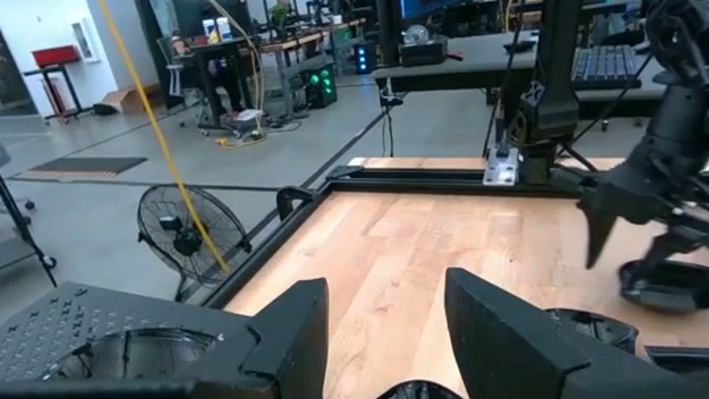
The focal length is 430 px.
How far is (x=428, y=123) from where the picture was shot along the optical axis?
3966 millimetres

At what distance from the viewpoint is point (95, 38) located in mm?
5848

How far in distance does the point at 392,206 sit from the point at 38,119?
729.7 centimetres

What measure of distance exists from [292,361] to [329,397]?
361 mm

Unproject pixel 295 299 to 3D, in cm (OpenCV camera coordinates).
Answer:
(-1.2, 2.0, 8.6)

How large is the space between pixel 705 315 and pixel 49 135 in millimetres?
6942

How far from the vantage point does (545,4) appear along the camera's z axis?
58.8cm

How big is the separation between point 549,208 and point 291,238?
1.316ft

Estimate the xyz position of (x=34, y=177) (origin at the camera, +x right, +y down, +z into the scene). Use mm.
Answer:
(-3200, -219, 4156)

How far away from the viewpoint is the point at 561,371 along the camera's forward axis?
0.190 feet

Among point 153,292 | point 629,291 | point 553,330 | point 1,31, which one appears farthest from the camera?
point 1,31

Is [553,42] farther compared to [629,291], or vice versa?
[553,42]

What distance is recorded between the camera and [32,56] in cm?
577.0

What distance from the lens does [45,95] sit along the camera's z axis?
599.0 centimetres

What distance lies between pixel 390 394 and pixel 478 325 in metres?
0.307

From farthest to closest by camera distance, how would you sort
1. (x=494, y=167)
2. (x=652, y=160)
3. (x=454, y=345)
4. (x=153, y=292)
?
(x=153, y=292) → (x=494, y=167) → (x=652, y=160) → (x=454, y=345)

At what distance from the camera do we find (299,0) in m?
5.535

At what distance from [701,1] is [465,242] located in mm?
354

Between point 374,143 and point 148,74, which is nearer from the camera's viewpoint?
point 374,143

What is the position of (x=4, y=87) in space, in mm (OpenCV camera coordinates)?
(-4779, -1525, 5676)

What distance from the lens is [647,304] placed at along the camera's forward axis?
1.409 ft

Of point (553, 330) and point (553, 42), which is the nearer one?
point (553, 330)

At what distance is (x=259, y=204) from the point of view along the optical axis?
113.61 inches
